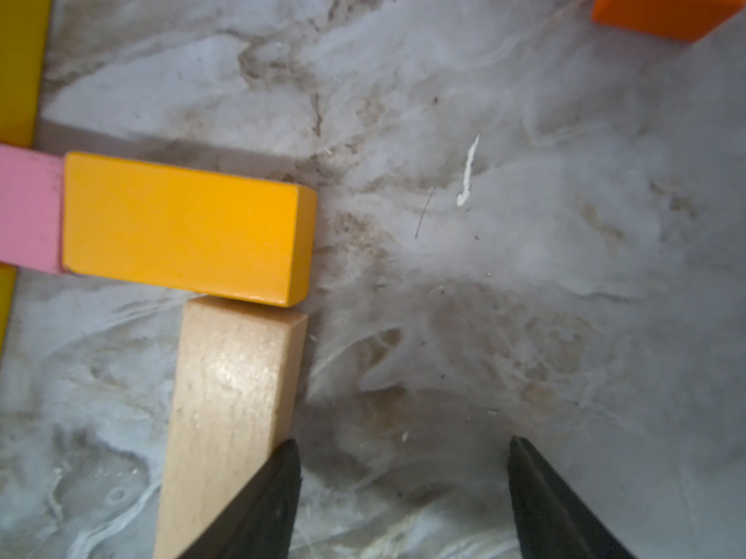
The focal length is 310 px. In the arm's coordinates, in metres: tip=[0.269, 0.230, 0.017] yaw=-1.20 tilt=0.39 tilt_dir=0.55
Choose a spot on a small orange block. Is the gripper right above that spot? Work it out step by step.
Small orange block: at (684, 20)
Where the gripper would land: (408, 450)
Gap right in the image ≈ 0.067 m
Gap up in the image ≈ 0.110 m
Image right, in the arm's axes = (cos(yaw), sin(yaw)) = (cos(-1.20), sin(-1.20)) = (0.362, -0.932)
Image up, in the arm's axes = (-sin(yaw), cos(yaw)) = (0.932, 0.362)
Move = gap right × image right + gap up × image up = 0.067 × (0.362, -0.932) + 0.110 × (0.932, 0.362) = (0.127, -0.023) m
Target = tip + move = (0.269, 0.230) + (0.127, -0.023) = (0.396, 0.207) m
Distance to move = √(0.127² + (-0.023)²) = 0.129 m
Lined up (within 0.02 m)? 0.129 ≥ 0.02, so no
